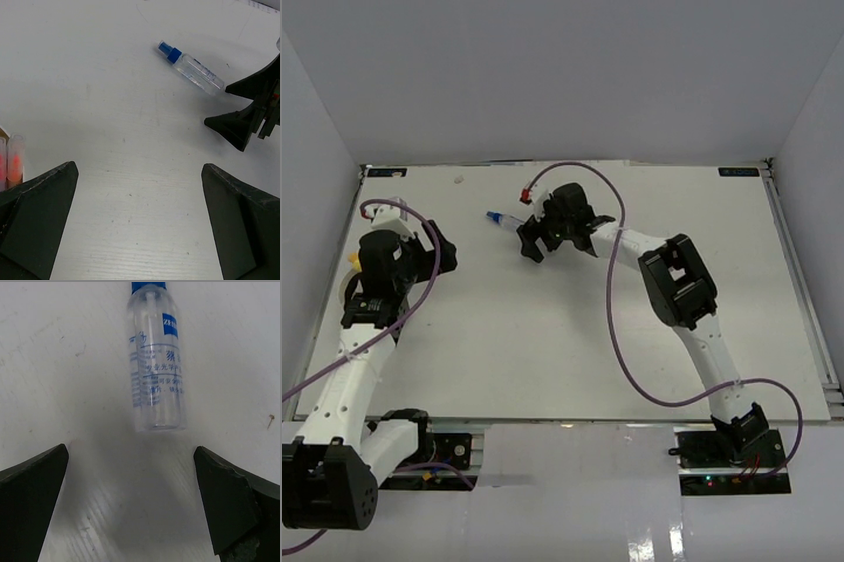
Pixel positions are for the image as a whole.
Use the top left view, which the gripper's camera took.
| length (the bottle at pixel (194, 70)) | 13.1 cm |
| object width the bottle at pixel (194, 70) | 3.3 cm |
